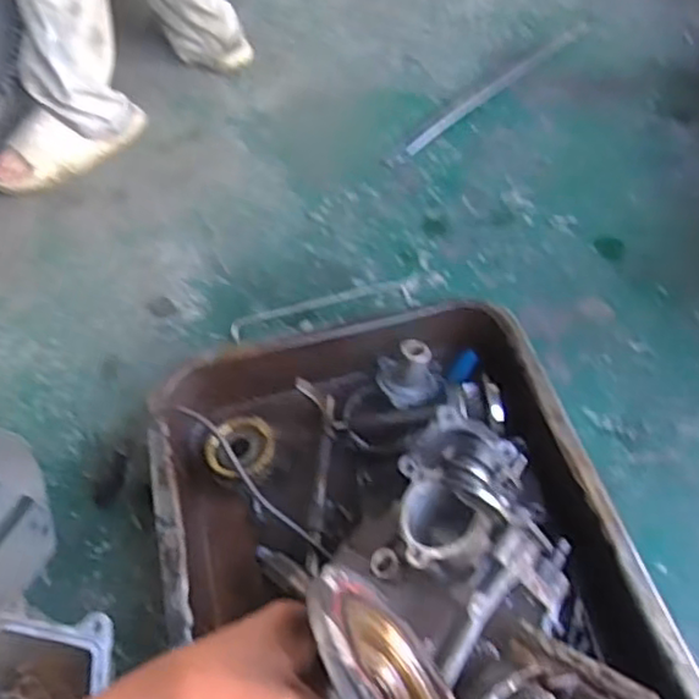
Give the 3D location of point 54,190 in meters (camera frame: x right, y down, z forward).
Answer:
(-0.485, -0.262, 1.166)

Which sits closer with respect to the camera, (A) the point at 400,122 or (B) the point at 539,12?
(A) the point at 400,122

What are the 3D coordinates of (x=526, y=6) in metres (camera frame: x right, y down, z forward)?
(0.347, -0.674, 1.394)

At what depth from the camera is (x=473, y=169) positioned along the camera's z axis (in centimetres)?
113.8

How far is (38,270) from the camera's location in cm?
107.6

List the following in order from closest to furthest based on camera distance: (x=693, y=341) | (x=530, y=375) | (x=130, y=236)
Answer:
(x=530, y=375) < (x=693, y=341) < (x=130, y=236)

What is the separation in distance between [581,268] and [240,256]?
50.2 centimetres

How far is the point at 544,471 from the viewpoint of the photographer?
2.504ft

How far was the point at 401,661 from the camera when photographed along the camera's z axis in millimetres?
331

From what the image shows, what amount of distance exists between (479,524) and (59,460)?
544 millimetres

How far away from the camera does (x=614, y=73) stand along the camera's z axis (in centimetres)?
122.2

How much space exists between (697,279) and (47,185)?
1012 millimetres

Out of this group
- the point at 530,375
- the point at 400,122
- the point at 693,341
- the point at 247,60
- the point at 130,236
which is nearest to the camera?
the point at 530,375

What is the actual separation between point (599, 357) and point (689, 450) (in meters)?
0.176

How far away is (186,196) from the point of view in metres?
1.145

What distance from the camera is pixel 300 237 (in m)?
1.077

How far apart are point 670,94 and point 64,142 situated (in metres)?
0.988

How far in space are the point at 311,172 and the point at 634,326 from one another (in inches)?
21.91

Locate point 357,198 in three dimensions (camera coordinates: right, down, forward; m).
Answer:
(0.012, -0.237, 1.113)

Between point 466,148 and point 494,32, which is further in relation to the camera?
point 494,32

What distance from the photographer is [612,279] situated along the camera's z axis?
39.93 inches

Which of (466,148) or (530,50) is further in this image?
(530,50)

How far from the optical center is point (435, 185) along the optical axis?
1126 mm
